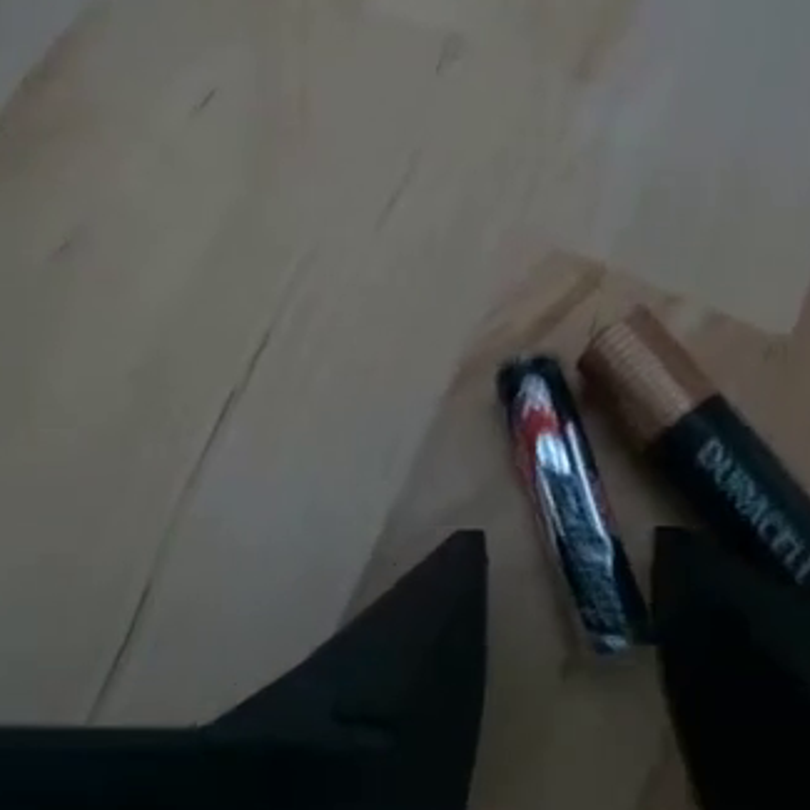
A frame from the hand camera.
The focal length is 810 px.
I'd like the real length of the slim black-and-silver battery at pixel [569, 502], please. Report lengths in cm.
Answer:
4.3
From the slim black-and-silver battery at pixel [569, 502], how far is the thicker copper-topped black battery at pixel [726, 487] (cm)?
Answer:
2.1
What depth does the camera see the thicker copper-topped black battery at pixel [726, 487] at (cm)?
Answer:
10.8
